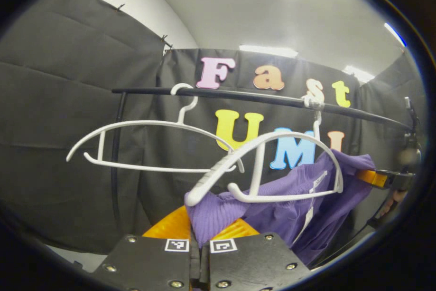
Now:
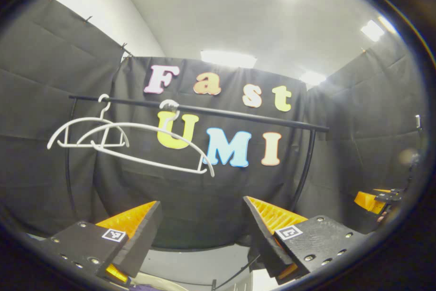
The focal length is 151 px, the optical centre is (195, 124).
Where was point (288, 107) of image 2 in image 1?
[348, 103]
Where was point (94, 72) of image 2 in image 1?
[133, 64]
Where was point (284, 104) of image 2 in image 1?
[344, 100]
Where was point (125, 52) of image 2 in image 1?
[166, 44]
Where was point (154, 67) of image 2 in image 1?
[205, 59]
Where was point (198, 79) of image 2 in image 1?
[257, 72]
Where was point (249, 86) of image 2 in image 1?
[311, 81]
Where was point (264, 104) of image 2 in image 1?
[327, 100]
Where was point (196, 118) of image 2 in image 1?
[260, 117]
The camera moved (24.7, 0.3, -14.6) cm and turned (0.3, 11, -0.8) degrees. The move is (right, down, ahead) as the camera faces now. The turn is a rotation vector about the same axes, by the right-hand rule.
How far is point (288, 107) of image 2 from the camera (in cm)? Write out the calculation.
Same point in image 1: (348, 103)
Lens distortion: too large to triangulate
Depth ≈ 97.9 cm
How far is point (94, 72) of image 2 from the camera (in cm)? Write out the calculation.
Same point in image 1: (133, 64)
Lens distortion: too large to triangulate
Depth ≈ 103.0 cm
